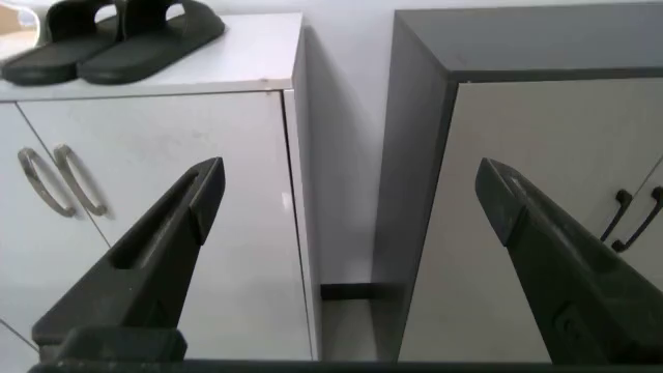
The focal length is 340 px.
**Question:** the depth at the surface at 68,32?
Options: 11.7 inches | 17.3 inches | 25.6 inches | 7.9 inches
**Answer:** 17.3 inches

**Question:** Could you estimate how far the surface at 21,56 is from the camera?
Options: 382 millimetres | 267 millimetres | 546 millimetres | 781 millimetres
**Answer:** 382 millimetres

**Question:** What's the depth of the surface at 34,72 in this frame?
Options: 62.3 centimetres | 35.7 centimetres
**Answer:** 35.7 centimetres

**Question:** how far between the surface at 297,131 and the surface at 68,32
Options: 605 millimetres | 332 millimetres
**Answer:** 332 millimetres

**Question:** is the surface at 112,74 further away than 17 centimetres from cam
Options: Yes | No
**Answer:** Yes

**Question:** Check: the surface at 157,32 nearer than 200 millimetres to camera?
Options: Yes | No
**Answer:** No

